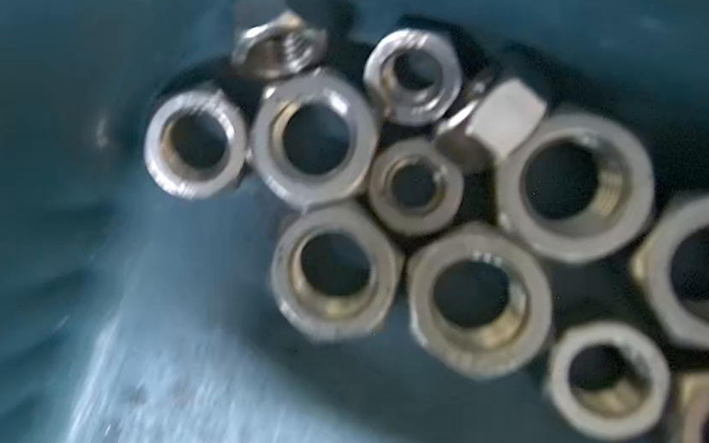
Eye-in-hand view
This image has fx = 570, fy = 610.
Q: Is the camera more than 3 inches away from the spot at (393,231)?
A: Yes.
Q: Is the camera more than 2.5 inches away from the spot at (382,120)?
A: Yes.
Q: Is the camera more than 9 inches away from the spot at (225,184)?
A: No.
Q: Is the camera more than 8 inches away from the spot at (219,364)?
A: No.
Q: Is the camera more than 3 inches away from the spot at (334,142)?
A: Yes.
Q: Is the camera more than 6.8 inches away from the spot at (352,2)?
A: No.
